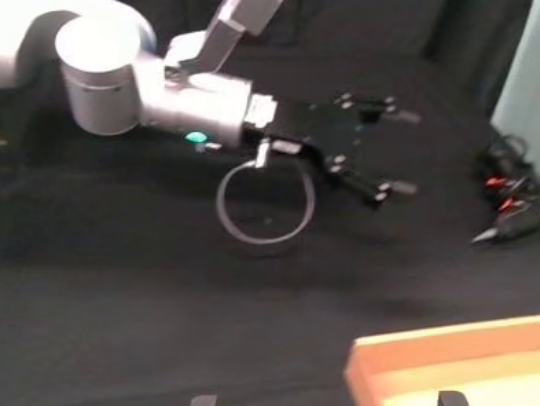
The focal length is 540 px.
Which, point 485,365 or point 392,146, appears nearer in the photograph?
point 485,365

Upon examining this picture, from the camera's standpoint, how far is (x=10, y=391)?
14.10 inches

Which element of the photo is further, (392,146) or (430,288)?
(392,146)

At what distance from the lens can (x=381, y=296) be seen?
18.33 inches

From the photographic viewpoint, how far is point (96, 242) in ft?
1.555

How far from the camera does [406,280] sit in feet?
1.596

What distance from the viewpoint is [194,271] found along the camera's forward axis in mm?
462

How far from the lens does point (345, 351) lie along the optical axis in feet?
1.365

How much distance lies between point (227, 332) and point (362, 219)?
199 millimetres

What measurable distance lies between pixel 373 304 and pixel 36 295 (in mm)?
272

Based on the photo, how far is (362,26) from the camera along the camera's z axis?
0.930 m

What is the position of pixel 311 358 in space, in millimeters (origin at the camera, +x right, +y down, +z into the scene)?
(32, 118, 407)

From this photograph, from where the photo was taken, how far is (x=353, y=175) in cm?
43.1

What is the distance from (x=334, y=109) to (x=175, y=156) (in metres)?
0.203

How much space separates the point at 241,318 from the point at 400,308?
0.453 ft

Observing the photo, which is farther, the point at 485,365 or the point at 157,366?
the point at 485,365

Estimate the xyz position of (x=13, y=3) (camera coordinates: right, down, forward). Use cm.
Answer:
(-19.1, -14.9, 41.3)
